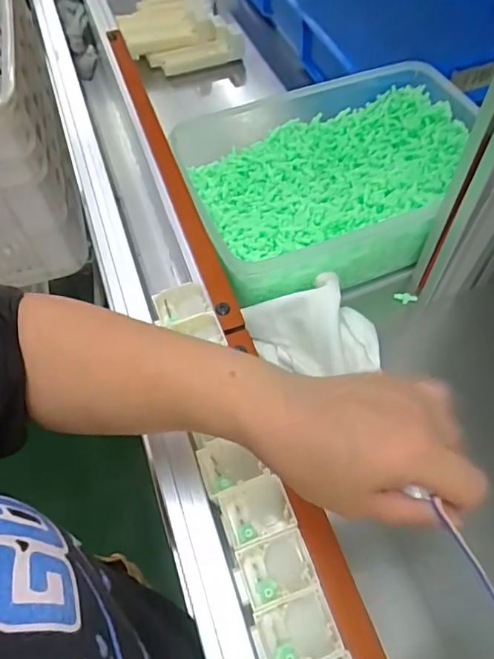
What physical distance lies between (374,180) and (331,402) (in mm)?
441

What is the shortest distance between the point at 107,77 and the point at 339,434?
2.737 feet

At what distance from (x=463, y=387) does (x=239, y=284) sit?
0.38m

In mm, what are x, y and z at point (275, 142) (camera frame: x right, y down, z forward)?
(37, -241, 641)

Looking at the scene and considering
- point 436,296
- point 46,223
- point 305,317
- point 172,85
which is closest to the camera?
point 305,317

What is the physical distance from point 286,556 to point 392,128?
0.55 metres

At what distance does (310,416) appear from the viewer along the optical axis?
23.8 centimetres

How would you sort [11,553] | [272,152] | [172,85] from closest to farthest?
1. [11,553]
2. [272,152]
3. [172,85]

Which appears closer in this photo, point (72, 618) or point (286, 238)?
point (72, 618)

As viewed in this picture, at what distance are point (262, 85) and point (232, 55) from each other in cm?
7.5

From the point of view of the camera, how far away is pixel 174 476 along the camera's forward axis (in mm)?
373

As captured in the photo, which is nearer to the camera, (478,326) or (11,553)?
(11,553)

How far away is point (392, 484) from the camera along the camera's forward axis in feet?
0.75

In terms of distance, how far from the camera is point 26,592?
19.9cm

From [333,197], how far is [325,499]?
1.489 feet

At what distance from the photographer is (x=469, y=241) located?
50.4 centimetres

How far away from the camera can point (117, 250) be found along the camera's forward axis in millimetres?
496

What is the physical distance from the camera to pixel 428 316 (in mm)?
614

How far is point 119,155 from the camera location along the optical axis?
0.72 meters

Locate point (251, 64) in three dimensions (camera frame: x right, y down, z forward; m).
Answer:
(0.008, -0.462, 0.868)

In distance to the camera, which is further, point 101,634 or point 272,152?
point 272,152

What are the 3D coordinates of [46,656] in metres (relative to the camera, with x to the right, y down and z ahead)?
(-0.076, 0.124, 0.190)

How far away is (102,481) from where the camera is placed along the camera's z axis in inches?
42.39
